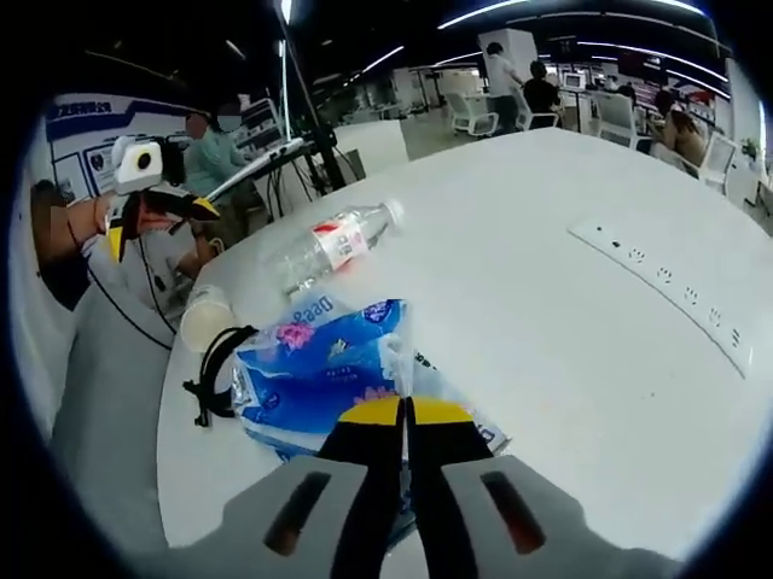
If the paper cup swapped spots with whatever lies at the centre of the frame, would the paper cup head right or left?
Right.

Which direction should the paper cup be nudged, left or right, to bring it sideways toward the bottle seen at (350, 234) in the picture?
Right.

